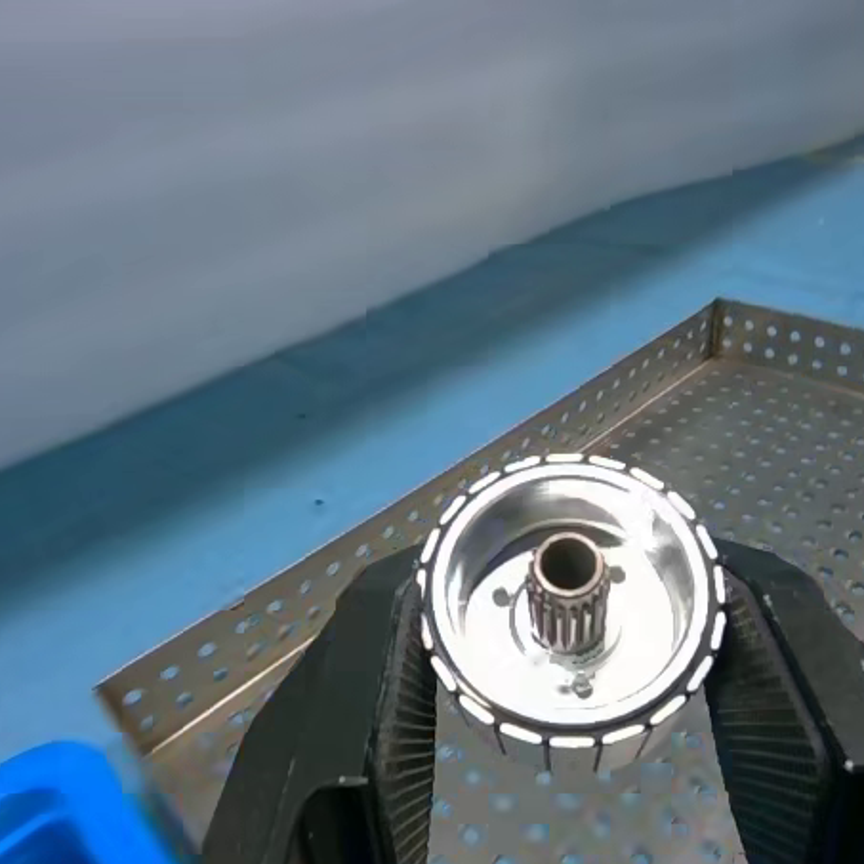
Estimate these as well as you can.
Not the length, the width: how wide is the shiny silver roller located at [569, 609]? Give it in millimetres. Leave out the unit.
33
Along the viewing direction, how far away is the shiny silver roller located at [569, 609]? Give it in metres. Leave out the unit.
0.082
